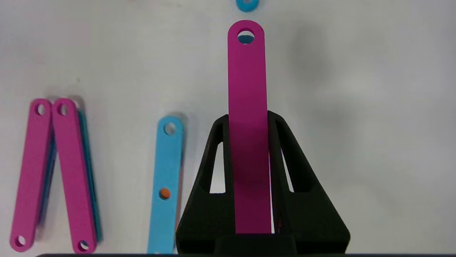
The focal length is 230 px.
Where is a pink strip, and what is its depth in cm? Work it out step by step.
Location: (246, 71)
Endpoints: (229, 127), (267, 126)
Apparent size = √((267 - 229)² + (127 - 126)²) = 38 px
Real size ≈ 2.0 cm
Distance from the camera = focal length × real size / apparent size = 230 × 2.0 / 38 = 12.1 cm
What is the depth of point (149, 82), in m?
0.188
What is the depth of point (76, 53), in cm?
19.5
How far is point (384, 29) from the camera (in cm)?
16.8
